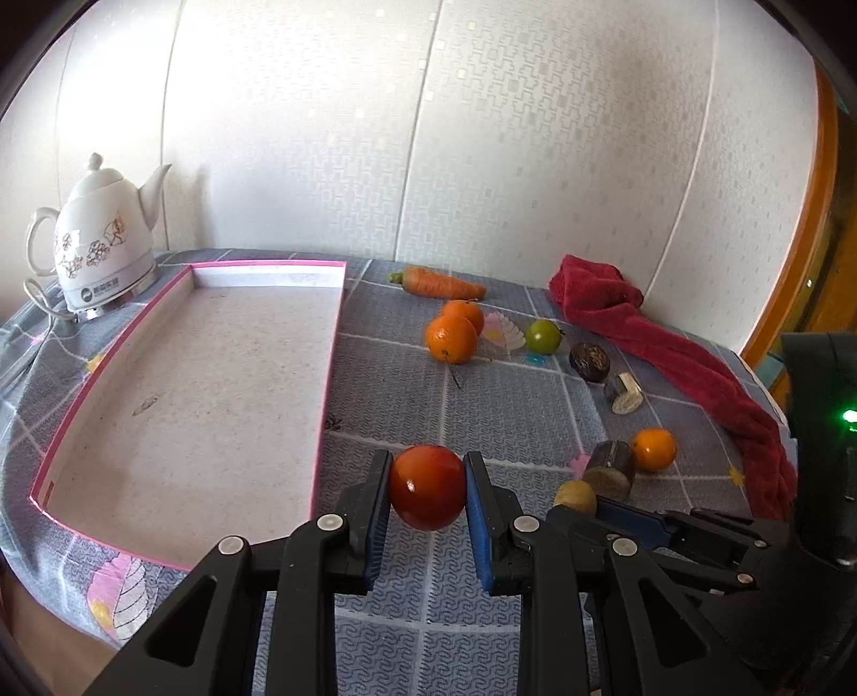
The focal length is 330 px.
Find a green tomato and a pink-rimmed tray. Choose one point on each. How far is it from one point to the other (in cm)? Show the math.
Green tomato: pixel (542, 337), depth: about 28.8 cm
Pink-rimmed tray: pixel (188, 440), depth: about 16.4 cm
Gap across the image: about 26.6 cm
Depth gap = 28.8 - 16.4 = 12.4 cm
Distance = sqrt(gap across the image^2 + depth gap^2) = sqrt(26.6^2 + 12.4^2) = 29.3 cm
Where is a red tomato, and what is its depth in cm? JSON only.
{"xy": [427, 477], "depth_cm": 10.0}
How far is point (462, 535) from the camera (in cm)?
15.8
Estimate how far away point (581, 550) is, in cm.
6.7
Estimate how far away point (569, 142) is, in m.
0.31
